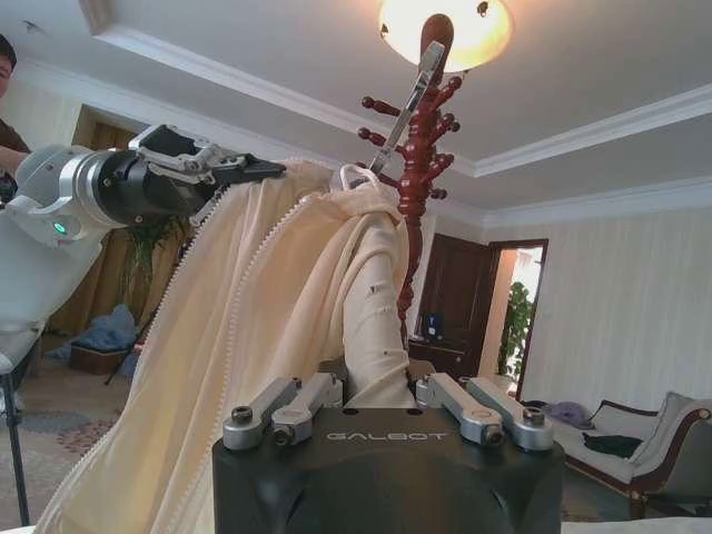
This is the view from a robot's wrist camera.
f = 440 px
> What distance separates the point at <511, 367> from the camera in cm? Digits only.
572
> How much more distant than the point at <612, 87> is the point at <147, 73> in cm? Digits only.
88
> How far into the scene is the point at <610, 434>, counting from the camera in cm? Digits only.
341
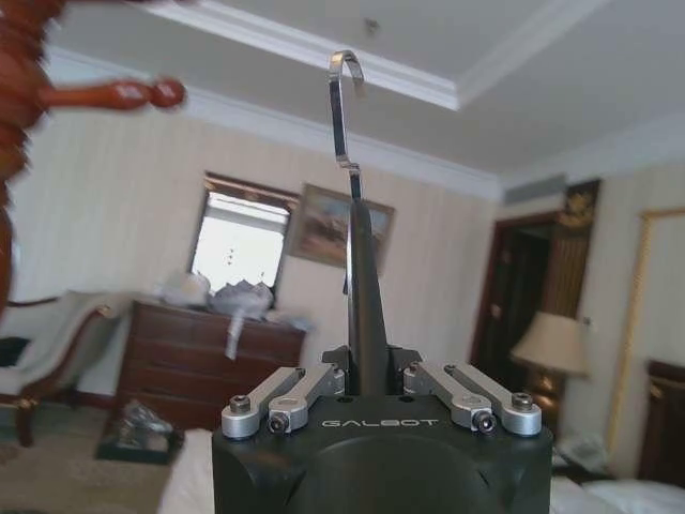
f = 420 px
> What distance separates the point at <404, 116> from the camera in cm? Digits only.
302
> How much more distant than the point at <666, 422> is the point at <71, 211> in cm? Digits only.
114
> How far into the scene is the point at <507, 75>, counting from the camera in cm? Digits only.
225
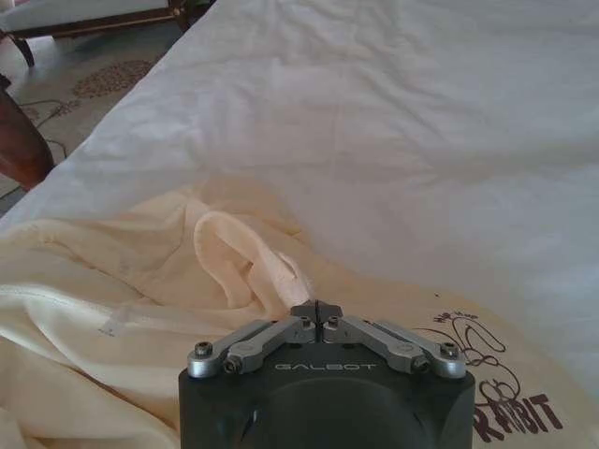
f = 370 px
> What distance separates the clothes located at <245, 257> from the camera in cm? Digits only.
32
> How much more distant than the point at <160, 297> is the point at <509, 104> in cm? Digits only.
13
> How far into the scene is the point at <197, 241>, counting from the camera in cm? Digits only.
34
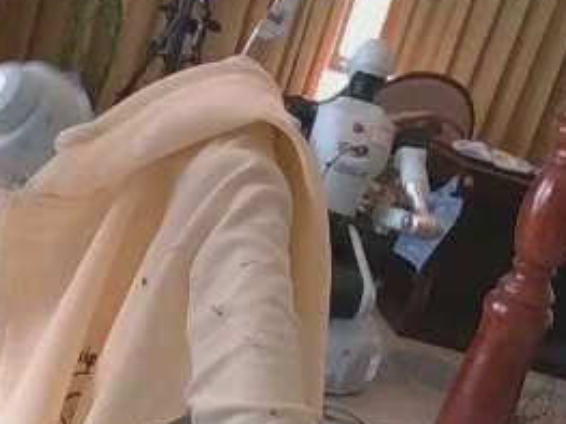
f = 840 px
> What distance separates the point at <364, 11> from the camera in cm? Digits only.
516
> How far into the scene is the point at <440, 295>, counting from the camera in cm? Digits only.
374
